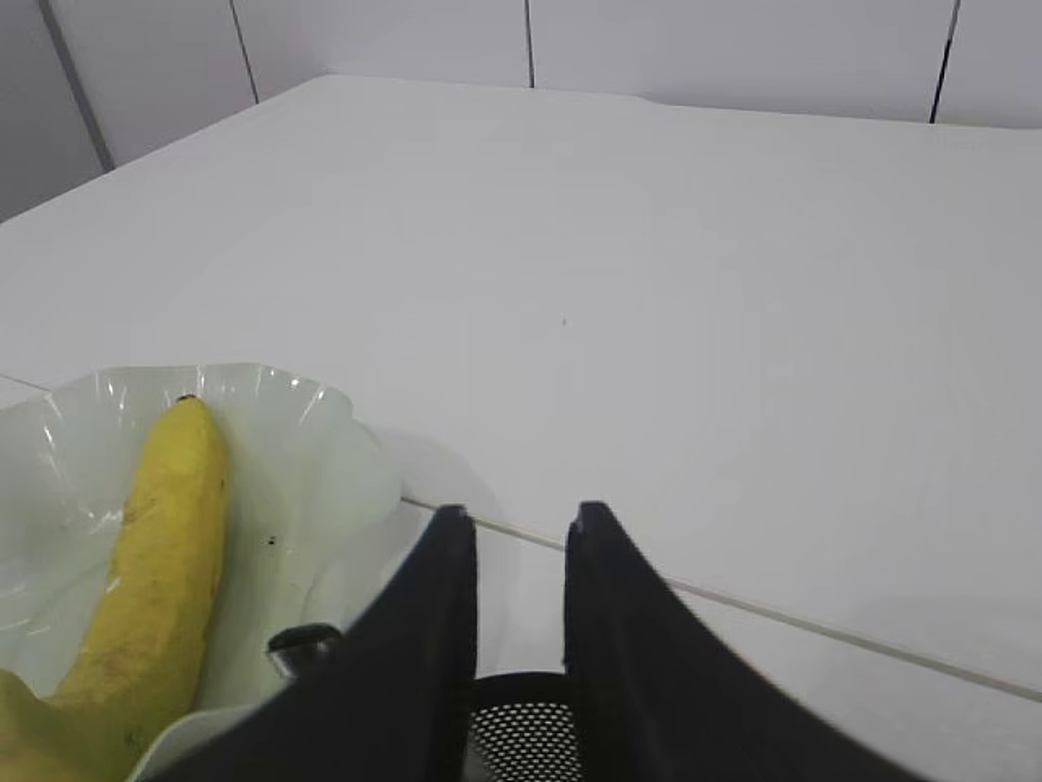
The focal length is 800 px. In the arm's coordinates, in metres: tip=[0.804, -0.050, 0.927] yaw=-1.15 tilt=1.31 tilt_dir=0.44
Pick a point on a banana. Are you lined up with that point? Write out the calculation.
Banana: pixel (155, 571)
Spot straight below the gripper: (539, 780)
Error right in the picture: about -0.141 m
Error up in the picture: about 0.107 m
Picture right, in the arm's axes = (cos(yaw), sin(yaw)) = (cos(-1.15), sin(-1.15)) = (0.408, -0.913)
Picture up, in the arm's axes = (-sin(yaw), cos(yaw)) = (0.913, 0.408)
Move = error right * picture right + error up * picture up = -0.141 * (0.408, -0.913) + 0.107 * (0.913, 0.408) = (0.040, 0.172) m
Goal = tip + move = (0.804, -0.050) + (0.040, 0.172) = (0.844, 0.122) m
Distance to move = sqrt(0.040^2 + 0.172^2) = 0.177 m
Lined up (within 0.02 m)? 0.177 >= 0.02, so no
